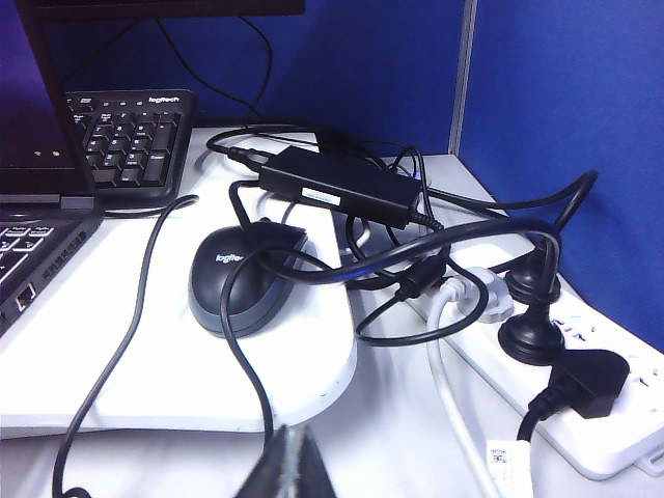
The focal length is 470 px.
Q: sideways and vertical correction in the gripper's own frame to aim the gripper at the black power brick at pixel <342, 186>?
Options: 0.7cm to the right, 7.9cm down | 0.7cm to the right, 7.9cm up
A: 0.7cm to the right, 7.9cm down
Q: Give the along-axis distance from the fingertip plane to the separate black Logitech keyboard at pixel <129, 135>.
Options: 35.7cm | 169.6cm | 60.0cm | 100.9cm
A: 35.7cm
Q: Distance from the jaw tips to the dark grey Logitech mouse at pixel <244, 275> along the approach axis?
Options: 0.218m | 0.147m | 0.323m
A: 0.147m
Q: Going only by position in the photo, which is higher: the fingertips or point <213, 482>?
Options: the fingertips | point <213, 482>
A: the fingertips
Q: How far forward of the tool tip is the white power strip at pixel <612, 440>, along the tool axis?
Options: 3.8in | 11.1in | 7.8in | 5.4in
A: 3.8in
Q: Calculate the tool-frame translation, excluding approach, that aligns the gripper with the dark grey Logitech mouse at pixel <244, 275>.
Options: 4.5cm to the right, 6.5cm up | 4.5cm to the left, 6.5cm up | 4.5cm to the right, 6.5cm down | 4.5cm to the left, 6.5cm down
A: 4.5cm to the left, 6.5cm down
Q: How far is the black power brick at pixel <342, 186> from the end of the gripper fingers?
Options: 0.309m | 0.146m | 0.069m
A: 0.309m
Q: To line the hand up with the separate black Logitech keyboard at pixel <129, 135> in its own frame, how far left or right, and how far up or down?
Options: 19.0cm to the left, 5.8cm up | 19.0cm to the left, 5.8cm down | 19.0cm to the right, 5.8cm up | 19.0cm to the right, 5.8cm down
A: 19.0cm to the left, 5.8cm down
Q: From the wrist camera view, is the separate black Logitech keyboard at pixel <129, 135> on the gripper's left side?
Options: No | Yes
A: Yes
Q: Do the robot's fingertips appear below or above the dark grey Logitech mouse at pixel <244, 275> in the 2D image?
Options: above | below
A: below
